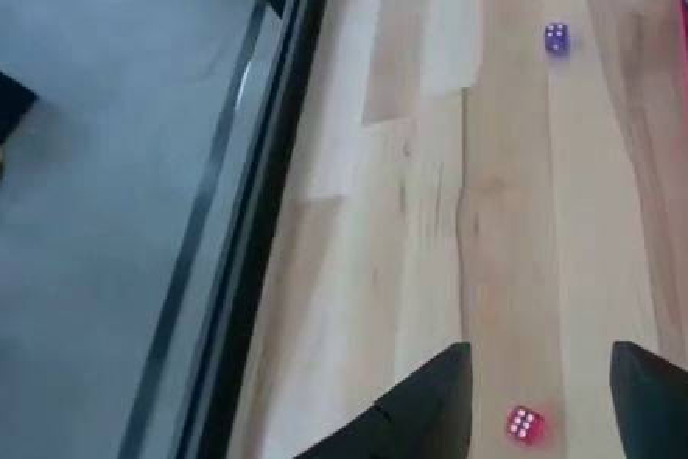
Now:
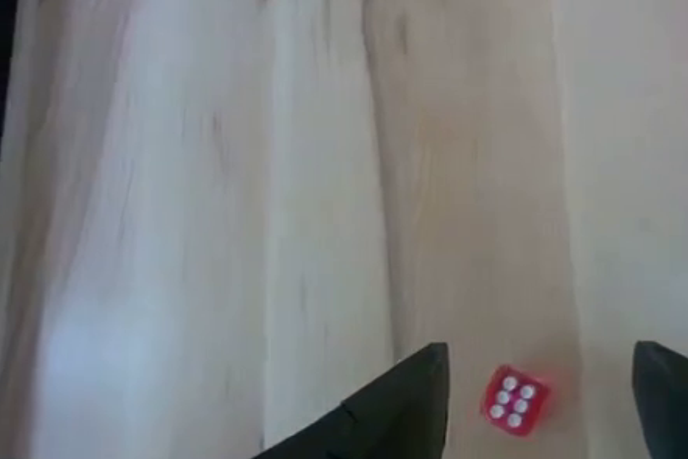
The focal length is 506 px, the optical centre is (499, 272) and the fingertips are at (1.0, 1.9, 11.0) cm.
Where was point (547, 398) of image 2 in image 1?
[542, 423]
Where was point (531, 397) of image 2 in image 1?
[532, 420]
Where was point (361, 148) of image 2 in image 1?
[450, 288]
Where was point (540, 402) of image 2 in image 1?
[538, 424]
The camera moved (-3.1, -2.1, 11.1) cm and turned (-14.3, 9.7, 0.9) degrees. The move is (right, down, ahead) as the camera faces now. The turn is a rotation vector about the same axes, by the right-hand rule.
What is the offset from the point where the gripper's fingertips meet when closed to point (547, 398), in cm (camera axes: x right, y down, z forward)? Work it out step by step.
In image 1: (542, 423)
Lens distortion: small
Corrected for the turn = (542, 423) rotated by (14.3, -9.7, -0.9) degrees = (457, 292)
Shift in y = 292 - 398 = -106 px
Pixels from centre = 292 - 272 = 20 px
Depth = (focal length · move down - pixels from centre · move ahead) / shift = (506 · (-2.1) - 20 · 11.1) / (-106) = (-1062.6 - 222) / (-106) = -1284.6 / (-106) = 12.1 cm
Right of the camera = (x - centre x) · depth / focal length = (547 - 499) · 12.1 / 506 = 1.1 cm
Down from the camera = (y - centre y) · depth / focal length = (398 - 272) · 12.1 / 506 = 3.0 cm
From the fingertips = (right, down, depth) - fingertips = (1.1, 3.0, 12.1) - (1.0, 1.9, 11.0) = (0.1, 1.1, 1.1) cm
Is that point where the fingertips would close? maybe
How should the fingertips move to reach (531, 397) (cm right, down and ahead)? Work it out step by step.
In image 1: (532, 420)
Lens distortion: small
Corrected for the turn = (532, 420) rotated by (14.3, -9.7, -0.9) degrees = (447, 290)
Shift in y = 290 - 397 = -107 px
Pixels from centre = 290 - 272 = 18 px
Depth = (focal length · move down - pixels from centre · move ahead) / shift = (506 · (-2.1) - 18 · 11.1) / (-107) = (-1062.6 - 199.8) / (-107) = -1262.4 / (-107) = 11.8 cm
Right of the camera = (x - centre x) · depth / focal length = (531 - 499) · 11.8 / 506 = 0.7 cm
Down from the camera = (y - centre y) · depth / focal length = (397 - 272) · 11.8 / 506 = 2.9 cm
From the fingertips = (right, down, depth) - fingertips = (0.7, 2.9, 11.8) - (1.0, 1.9, 11.0) = (-0.3, 1.0, 0.8) cm
Is that point where the fingertips would close? maybe
